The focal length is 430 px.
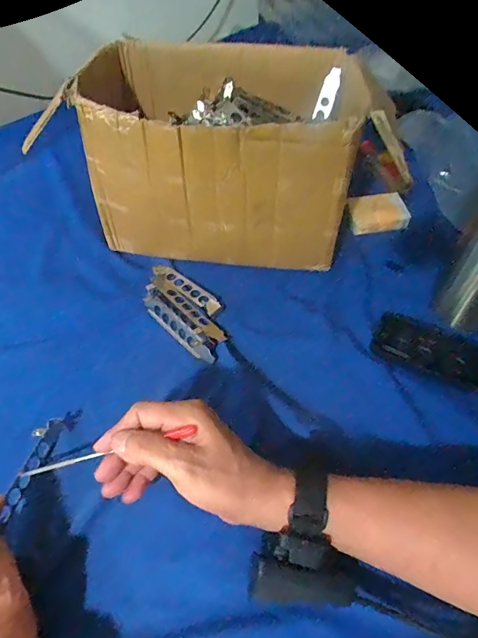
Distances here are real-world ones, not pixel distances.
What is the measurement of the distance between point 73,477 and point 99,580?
89 mm

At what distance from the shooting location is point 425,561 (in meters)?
0.293

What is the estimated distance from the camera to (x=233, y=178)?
43.7cm

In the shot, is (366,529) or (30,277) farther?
(30,277)

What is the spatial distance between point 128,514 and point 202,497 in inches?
4.02

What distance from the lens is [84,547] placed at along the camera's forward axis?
344 millimetres

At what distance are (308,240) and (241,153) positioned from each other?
0.141m

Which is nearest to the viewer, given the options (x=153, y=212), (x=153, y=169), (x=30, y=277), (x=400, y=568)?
(x=400, y=568)

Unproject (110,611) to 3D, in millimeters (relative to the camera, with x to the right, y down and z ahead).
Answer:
(-95, 216, 315)

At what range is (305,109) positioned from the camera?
0.547 metres

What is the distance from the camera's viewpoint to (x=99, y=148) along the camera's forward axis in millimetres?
437

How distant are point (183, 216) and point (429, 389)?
32.0 centimetres

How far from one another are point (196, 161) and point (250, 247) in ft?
0.464

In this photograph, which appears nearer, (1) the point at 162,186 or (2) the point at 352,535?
(2) the point at 352,535

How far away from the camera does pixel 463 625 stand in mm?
302

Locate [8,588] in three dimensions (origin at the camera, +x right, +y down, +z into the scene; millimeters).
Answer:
(-156, 182, 288)

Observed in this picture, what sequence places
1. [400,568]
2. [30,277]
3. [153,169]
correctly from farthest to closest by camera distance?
[30,277]
[153,169]
[400,568]

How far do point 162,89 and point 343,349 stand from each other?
16.29 inches

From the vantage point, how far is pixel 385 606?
30.8 cm

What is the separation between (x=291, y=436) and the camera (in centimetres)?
40.1

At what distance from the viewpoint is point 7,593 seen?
28.4 centimetres

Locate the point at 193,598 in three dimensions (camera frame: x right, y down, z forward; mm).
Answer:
(-34, 210, 321)

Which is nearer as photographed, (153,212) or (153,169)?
(153,169)
